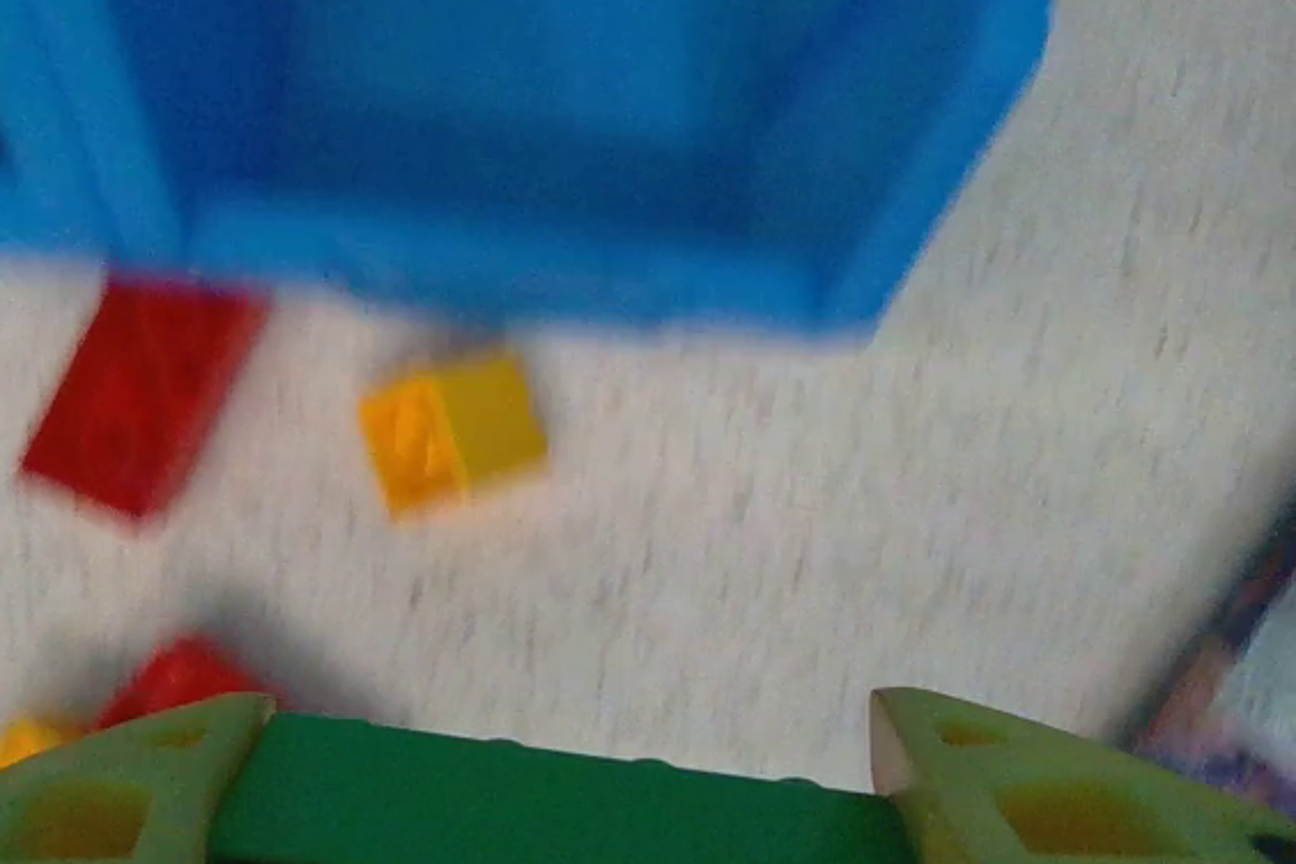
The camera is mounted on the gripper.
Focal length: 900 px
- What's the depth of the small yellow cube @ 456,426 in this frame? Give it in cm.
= 20.6
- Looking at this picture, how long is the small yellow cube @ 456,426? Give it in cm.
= 4.2
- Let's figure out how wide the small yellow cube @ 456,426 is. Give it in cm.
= 2.9
